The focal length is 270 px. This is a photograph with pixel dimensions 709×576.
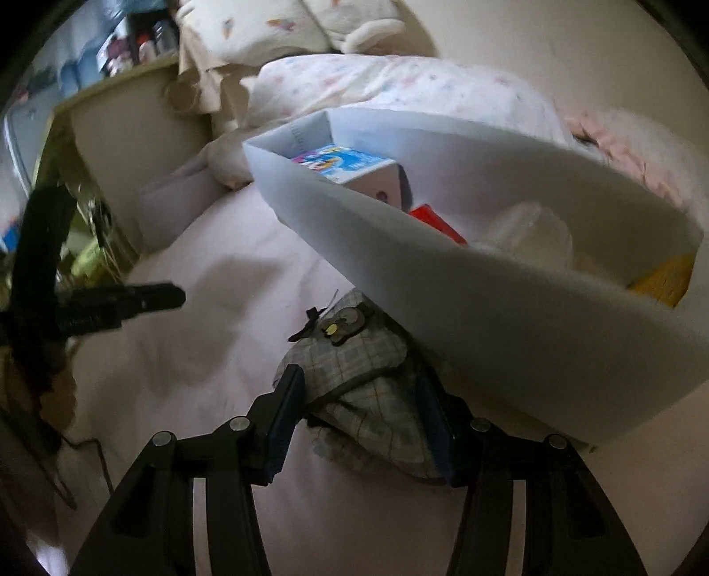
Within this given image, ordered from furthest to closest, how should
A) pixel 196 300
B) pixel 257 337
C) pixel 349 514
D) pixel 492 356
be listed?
pixel 196 300, pixel 257 337, pixel 349 514, pixel 492 356

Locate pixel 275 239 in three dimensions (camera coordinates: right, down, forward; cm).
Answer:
(-8.8, -6.7, 27.2)

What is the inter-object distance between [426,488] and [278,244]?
0.799ft

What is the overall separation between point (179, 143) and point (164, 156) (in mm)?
55

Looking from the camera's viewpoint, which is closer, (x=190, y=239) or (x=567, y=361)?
(x=567, y=361)

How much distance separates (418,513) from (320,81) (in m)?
0.537

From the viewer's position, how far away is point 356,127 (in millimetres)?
214

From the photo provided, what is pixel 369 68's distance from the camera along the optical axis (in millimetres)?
325

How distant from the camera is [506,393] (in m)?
0.087

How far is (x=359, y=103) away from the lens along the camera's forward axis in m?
0.354

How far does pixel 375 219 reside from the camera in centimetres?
8.4

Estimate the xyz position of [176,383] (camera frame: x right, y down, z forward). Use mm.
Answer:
(-145, 64, 173)

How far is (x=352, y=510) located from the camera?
3.96 inches

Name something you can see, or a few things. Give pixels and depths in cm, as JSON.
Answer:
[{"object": "pink bedsheet", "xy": [213, 319], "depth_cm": 21.2}, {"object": "white bin", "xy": [510, 310], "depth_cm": 6.1}, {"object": "blue cartoon box", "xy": [346, 164], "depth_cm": 20.9}, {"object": "small badge", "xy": [344, 326], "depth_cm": 13.6}, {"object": "plaid pouch", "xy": [368, 390], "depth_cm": 11.0}]

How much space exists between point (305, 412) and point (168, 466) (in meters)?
0.067

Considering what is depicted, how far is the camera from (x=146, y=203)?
32.0cm

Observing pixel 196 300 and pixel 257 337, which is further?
pixel 196 300

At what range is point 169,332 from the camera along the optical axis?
8.38 inches
